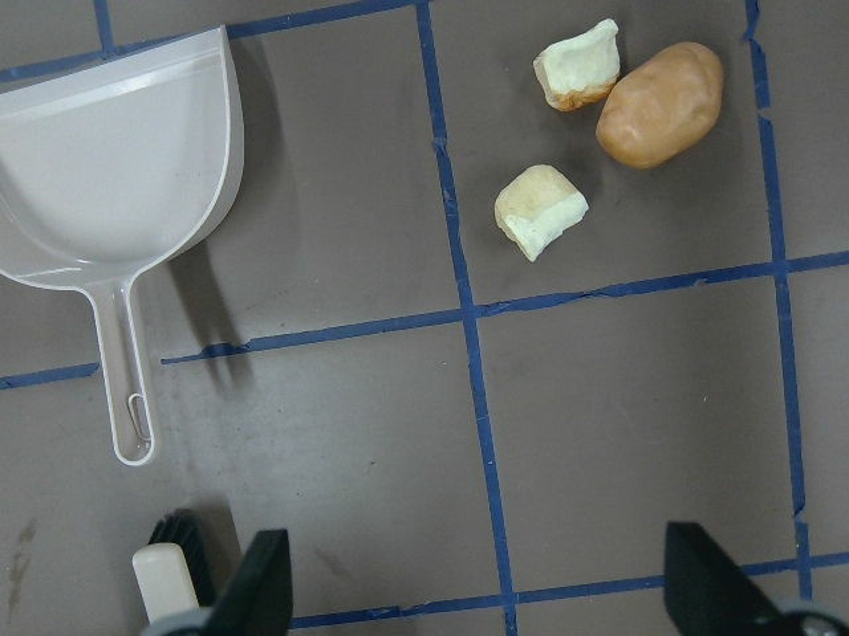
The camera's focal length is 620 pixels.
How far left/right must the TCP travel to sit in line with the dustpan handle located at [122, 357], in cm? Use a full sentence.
Compared with the fingertips, the dustpan handle located at [122, 357] sits off to the side by 22 centimeters to the left.
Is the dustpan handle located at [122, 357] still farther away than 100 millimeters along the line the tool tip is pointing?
Yes
